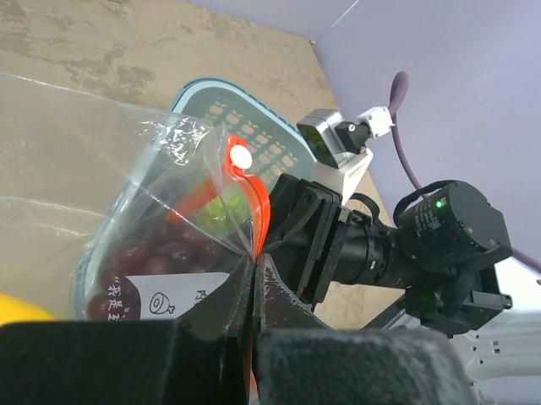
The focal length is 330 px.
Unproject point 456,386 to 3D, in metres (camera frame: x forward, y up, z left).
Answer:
(0.029, -0.016, -0.016)

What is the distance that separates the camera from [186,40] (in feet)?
1.95

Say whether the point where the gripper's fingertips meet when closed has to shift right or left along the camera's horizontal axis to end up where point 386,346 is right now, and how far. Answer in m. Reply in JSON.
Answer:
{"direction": "right", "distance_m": 0.019}

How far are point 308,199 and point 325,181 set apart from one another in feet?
0.10

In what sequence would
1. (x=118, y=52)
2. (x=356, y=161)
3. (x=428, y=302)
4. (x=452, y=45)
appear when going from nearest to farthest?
(x=356, y=161), (x=428, y=302), (x=118, y=52), (x=452, y=45)

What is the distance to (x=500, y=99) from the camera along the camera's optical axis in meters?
0.66

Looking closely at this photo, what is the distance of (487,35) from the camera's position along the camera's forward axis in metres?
0.66

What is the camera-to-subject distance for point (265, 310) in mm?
83

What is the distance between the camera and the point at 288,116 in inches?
27.73

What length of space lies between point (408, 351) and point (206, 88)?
34.4 cm

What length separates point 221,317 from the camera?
0.08 metres

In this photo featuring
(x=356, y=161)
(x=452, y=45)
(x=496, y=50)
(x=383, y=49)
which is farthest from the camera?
(x=383, y=49)

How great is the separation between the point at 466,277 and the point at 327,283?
11.7cm

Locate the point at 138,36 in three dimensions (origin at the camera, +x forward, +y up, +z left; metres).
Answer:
(0.525, 0.272, 0.220)

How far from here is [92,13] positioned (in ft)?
1.59

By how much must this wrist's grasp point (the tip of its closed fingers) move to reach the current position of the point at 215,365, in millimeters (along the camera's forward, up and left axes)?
(-101, 2, 0)

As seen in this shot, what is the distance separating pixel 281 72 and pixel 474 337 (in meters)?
0.63

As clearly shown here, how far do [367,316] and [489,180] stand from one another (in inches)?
15.29

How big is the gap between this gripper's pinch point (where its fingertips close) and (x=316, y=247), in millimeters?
101

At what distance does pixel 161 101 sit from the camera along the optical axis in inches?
19.95

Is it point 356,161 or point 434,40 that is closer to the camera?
point 356,161

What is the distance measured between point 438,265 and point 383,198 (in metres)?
0.63

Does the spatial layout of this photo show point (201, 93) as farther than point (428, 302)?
Yes

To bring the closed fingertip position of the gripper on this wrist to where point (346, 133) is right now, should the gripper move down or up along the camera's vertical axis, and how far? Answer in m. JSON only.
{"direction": "up", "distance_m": 0.076}

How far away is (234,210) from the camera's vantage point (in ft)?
0.49

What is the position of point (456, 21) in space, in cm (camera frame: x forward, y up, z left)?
(69.0, 39.1, -38.7)
